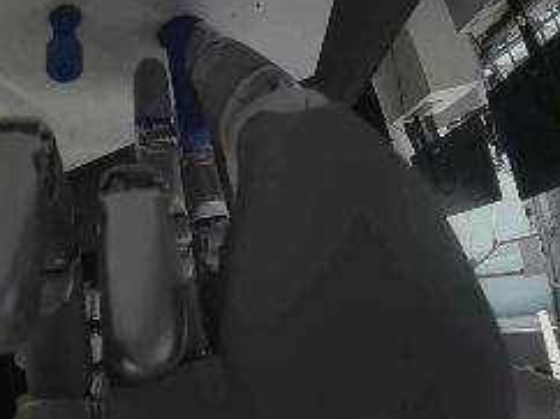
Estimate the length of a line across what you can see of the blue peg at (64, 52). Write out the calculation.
True span ≈ 2.4 cm
Endpoints: (64, 5), (64, 84)
Apparent span = 84 - 5 = 79 px
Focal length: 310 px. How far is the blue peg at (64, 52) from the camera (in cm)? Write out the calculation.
Distance from the camera = focal length × true span / apparent span = 310 × 2.4 / 79 = 9.4 cm
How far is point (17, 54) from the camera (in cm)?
10.3
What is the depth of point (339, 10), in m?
0.18
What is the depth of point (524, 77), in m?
0.86
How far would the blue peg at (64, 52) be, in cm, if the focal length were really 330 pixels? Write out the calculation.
Distance from the camera = focal length × true span / apparent span = 330 × 2.4 / 79 = 10.0 cm
